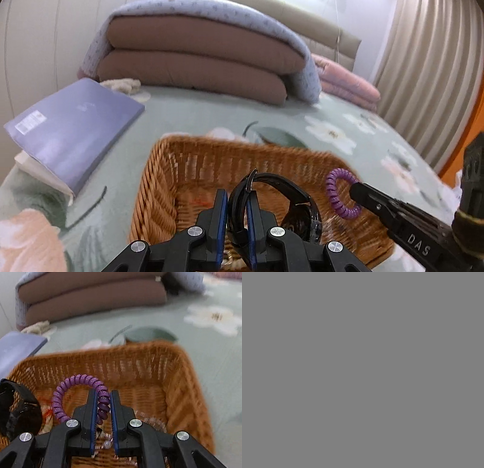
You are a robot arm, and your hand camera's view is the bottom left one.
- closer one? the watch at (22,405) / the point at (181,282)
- Between the watch at (22,405) and the point at (181,282), the one more in the foreground is the watch at (22,405).
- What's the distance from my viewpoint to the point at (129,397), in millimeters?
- The range from the camera to the point at (129,397) is 215 millimeters.
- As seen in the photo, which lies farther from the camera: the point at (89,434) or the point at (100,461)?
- In terms of distance to the camera, between the point at (89,434) and the point at (100,461) the larger belongs to the point at (100,461).
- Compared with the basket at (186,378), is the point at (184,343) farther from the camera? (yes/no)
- yes
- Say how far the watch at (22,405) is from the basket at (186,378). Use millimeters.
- distance from the watch at (22,405) to the basket at (186,378) is roughly 168 millimeters
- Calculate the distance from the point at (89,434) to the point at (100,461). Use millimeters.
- The point at (100,461) lies at a distance from the point at (89,434) of about 105 millimeters.
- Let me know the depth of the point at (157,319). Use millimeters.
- The distance between the lens and the point at (157,319) is 408 millimeters.
